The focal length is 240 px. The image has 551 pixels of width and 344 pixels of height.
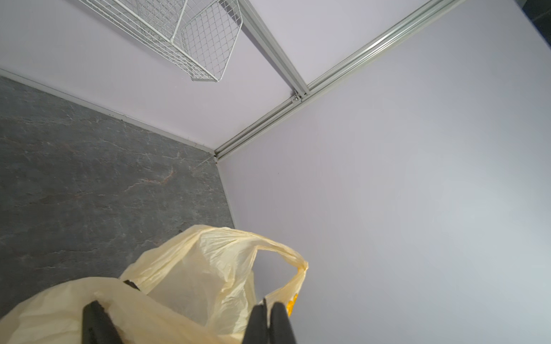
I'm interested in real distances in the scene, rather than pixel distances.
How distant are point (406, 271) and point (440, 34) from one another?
2.064 feet

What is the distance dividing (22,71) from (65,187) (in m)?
0.23

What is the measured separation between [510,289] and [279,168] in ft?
2.16

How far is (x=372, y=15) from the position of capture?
675 mm

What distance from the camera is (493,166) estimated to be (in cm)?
62.6

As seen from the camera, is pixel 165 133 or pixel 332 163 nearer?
pixel 165 133

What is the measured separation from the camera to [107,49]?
0.47 metres

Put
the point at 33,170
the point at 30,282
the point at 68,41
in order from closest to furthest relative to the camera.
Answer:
1. the point at 30,282
2. the point at 33,170
3. the point at 68,41

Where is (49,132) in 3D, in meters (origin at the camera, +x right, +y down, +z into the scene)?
(-0.420, -0.069, 0.426)

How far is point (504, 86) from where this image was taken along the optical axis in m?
0.64

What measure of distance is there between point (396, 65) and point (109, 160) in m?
0.81

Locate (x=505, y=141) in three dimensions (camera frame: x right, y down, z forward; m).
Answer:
(0.565, -0.069, 0.626)

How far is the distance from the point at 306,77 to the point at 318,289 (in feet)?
2.06

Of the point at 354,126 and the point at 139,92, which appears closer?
the point at 139,92

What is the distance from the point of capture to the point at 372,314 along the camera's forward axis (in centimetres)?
67.5

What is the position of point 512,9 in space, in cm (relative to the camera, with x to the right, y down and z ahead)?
(60.7, -39.0, 66.4)

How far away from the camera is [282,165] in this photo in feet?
2.81

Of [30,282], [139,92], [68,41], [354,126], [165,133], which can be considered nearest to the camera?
[30,282]

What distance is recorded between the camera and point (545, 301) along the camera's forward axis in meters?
0.55

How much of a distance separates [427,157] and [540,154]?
22.2 centimetres

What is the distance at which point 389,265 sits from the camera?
0.68 metres

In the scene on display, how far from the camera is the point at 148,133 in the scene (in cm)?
64.9

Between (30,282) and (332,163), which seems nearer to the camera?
(30,282)
